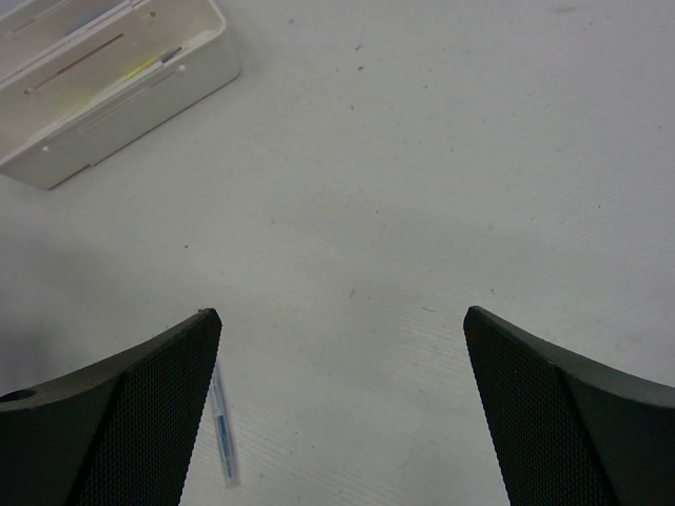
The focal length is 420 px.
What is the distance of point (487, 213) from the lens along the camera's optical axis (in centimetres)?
34.8

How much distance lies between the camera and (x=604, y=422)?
0.227 ft

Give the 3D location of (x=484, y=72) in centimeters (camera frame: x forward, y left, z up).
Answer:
(39.2, -13.2, 17.8)

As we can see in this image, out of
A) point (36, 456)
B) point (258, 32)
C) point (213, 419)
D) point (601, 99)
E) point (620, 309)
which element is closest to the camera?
point (36, 456)

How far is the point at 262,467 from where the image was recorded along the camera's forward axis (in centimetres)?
31.8

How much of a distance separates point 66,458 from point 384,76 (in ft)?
1.355

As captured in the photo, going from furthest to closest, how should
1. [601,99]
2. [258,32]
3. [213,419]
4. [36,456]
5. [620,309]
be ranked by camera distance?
[258,32] → [601,99] → [213,419] → [620,309] → [36,456]

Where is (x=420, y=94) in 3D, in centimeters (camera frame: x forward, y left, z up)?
(39.6, -7.1, 15.8)

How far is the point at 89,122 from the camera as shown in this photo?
0.395 metres

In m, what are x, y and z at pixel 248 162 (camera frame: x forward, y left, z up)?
(0.408, 0.096, 0.095)

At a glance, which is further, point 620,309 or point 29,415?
point 620,309

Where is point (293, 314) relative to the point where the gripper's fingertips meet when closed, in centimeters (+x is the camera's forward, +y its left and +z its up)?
(20.2, 4.3, -2.9)

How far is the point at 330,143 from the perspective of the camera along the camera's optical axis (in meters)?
0.397

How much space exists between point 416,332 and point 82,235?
34.5 cm

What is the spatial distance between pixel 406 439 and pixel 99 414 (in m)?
0.267

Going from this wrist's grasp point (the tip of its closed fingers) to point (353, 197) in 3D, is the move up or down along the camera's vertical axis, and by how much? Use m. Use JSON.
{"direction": "up", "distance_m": 0.074}

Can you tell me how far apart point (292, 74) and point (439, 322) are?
0.294 metres

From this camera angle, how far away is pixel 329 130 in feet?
1.320

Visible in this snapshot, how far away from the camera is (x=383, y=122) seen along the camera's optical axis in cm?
39.4

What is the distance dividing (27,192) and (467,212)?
463 mm

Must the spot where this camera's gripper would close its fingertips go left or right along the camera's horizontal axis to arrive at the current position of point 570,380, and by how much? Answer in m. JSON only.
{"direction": "right", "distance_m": 0.046}

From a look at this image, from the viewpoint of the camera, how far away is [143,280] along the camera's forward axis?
0.388 metres

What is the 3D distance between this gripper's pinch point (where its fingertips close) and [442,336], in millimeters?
196

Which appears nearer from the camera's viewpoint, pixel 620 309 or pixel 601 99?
pixel 620 309

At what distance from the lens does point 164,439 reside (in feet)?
0.342

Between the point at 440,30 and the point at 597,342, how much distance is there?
1.072ft

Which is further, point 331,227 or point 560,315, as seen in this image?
point 331,227
